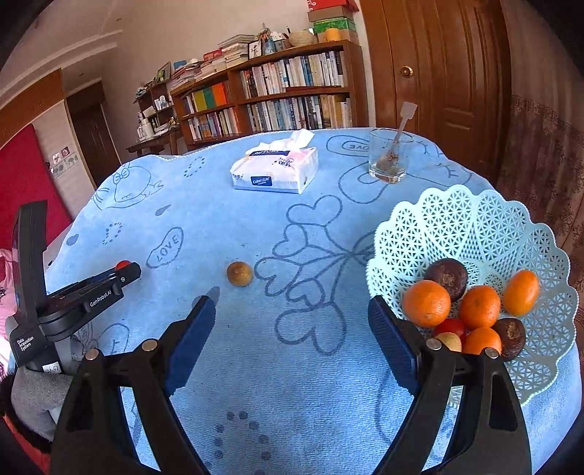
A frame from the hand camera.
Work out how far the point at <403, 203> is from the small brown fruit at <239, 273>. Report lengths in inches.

About 6.8 in.

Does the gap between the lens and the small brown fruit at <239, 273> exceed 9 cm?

Yes.

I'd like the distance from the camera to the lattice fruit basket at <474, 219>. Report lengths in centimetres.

About 18.3 cm.

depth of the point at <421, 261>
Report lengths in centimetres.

About 19.4 cm.

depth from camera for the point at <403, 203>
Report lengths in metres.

About 0.193 m.

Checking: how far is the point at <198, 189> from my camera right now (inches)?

About 15.9 in.

